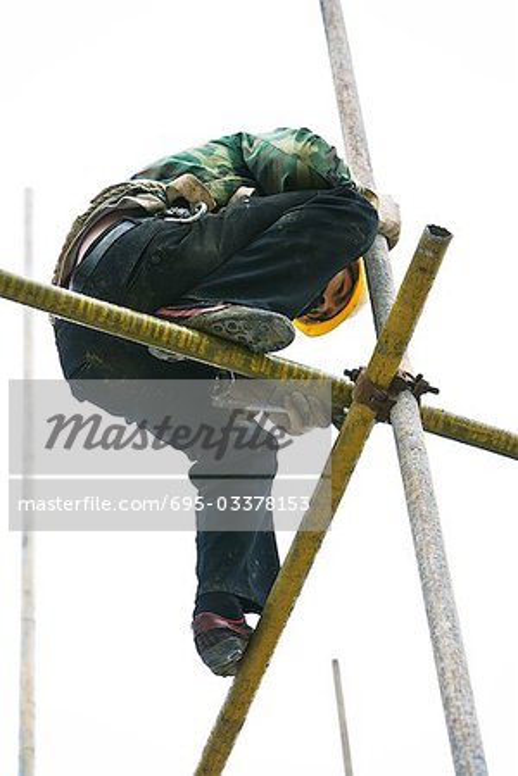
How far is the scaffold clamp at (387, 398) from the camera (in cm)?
845.3
